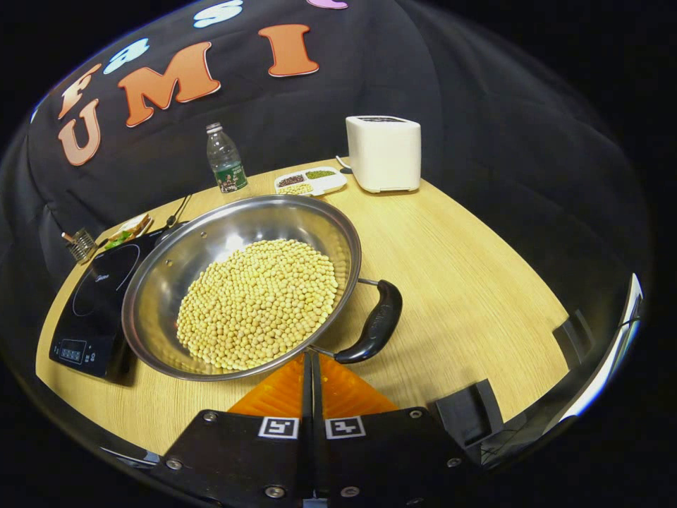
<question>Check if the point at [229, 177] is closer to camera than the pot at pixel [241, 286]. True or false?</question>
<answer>False</answer>
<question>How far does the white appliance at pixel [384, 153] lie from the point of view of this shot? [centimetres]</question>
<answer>The camera is 35.1 cm from the white appliance at pixel [384, 153].</answer>
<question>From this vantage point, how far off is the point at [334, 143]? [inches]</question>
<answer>I'd estimate 27.3 in.</answer>
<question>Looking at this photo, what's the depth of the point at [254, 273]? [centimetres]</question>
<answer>25.6 cm from the camera.</answer>
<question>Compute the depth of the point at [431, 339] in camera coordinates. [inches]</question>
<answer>It's roughly 7.3 in from the lens.</answer>
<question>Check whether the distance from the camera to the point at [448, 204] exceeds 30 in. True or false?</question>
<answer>False</answer>
